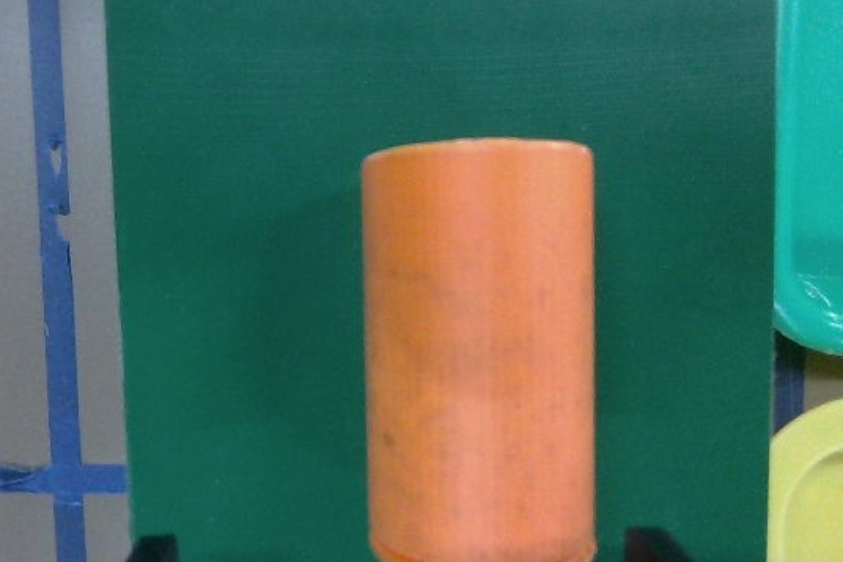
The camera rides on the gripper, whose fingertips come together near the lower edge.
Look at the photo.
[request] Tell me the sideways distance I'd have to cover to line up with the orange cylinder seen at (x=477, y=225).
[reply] right: 1.3 centimetres
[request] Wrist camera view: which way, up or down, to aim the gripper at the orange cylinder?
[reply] up
